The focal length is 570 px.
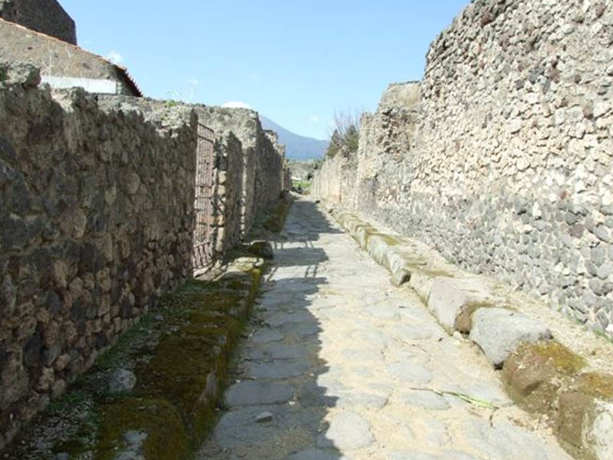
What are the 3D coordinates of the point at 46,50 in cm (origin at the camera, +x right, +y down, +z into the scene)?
(-635, -439, 1398)

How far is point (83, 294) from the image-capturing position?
2.89m

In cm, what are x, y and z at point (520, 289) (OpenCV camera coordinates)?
(212, 59, 560)

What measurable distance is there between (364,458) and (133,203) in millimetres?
2151

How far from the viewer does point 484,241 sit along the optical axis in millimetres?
6626

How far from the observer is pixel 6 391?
2.13 metres

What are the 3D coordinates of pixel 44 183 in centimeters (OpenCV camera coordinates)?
(-111, -20, 241)

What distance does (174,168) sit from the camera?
4905 mm

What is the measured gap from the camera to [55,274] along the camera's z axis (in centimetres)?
253

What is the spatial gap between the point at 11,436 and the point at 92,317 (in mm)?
917

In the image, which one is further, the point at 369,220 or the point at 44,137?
the point at 369,220

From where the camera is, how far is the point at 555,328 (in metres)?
4.24

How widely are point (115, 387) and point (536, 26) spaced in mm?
5116

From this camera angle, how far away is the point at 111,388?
273 centimetres

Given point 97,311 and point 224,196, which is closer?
point 97,311

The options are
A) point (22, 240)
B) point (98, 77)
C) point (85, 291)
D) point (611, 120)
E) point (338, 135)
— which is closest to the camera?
point (22, 240)

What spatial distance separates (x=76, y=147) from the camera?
274 centimetres

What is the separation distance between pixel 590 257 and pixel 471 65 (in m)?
4.15

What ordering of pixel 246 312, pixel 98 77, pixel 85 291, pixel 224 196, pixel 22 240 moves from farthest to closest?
pixel 98 77 → pixel 224 196 → pixel 246 312 → pixel 85 291 → pixel 22 240

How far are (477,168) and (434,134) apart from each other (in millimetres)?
2351

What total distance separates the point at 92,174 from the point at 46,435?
4.31 feet

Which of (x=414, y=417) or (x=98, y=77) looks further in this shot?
(x=98, y=77)

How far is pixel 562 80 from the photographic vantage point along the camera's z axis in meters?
4.96
